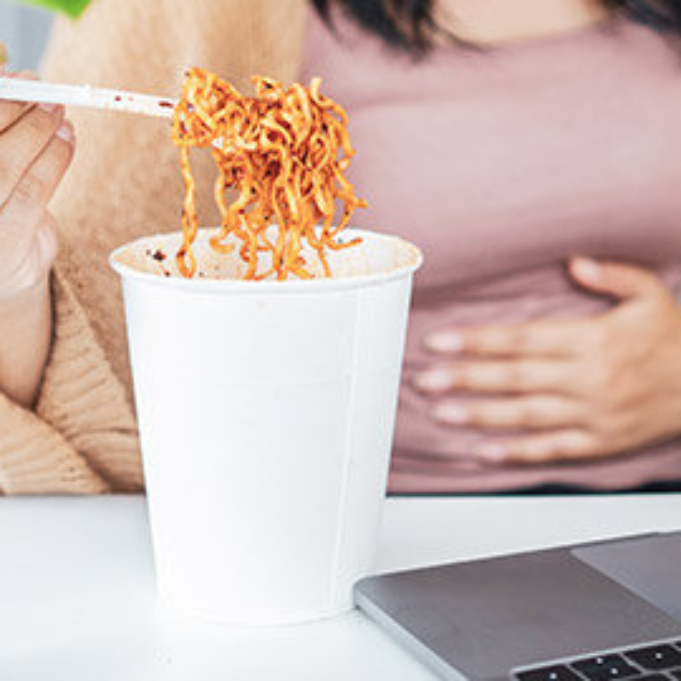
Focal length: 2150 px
For a two-finger grasp, how wide is the noodle in cup at 263,422?
(1) 0.03 m
(2) 0.09 m
(3) 0.05 m
Answer: 2
How far apart, point to point, are the noodle in cup at 263,422 and the pink top at 525,200?
(1) 0.10 m
(2) 0.41 m
(3) 0.21 m
Answer: 2
How far away from the viewer does the noodle in cup at 263,422 sit?
(1) 0.37 m
(2) 0.73 m
Answer: 2
I want to know how far the white chopsticks at 81,97 is from the camera.
(1) 1.32 m
(2) 2.32 m
(3) 0.75 m
(4) 0.43 m
Answer: 3
